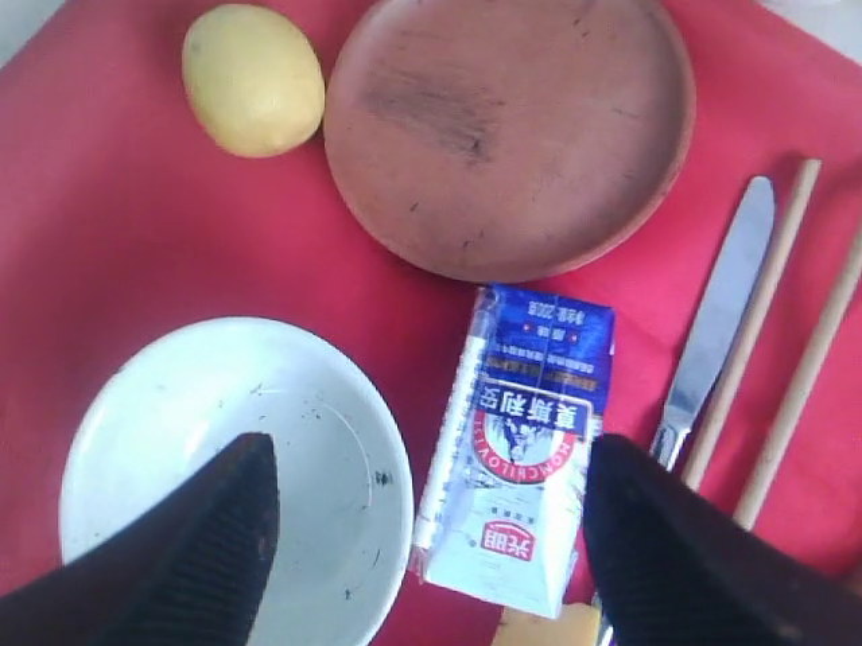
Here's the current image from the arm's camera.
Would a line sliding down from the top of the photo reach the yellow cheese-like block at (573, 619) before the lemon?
No.
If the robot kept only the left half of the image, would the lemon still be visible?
Yes.
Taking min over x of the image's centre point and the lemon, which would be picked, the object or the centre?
The object.
